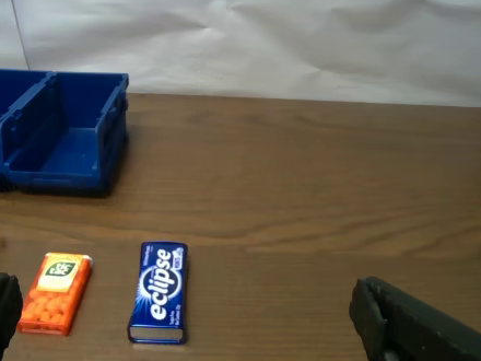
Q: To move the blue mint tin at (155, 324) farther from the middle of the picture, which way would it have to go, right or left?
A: Left
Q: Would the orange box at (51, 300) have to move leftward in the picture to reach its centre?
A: No
